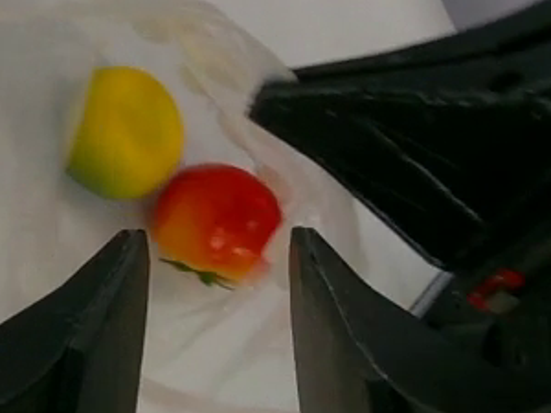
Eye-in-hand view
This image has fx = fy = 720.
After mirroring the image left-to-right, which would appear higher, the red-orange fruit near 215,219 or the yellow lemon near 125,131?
the yellow lemon
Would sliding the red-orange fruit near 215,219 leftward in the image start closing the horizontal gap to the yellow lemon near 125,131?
yes
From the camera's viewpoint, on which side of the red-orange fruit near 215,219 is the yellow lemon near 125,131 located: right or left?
left
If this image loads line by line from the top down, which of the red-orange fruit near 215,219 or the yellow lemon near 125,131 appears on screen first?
the yellow lemon
